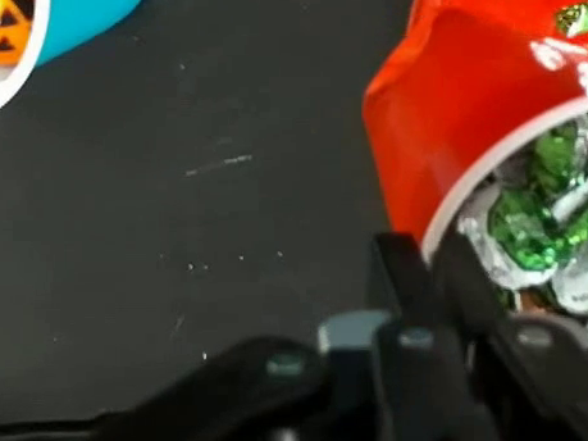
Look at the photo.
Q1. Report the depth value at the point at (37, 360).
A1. ~48.7 centimeters

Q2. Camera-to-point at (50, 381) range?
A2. ~48.9 centimeters

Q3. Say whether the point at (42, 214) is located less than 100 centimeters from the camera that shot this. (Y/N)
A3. Y

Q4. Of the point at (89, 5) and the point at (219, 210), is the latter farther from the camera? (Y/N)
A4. Y

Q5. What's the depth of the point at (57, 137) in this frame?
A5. ~43.7 centimeters

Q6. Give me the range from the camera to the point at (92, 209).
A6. ~44.6 centimeters

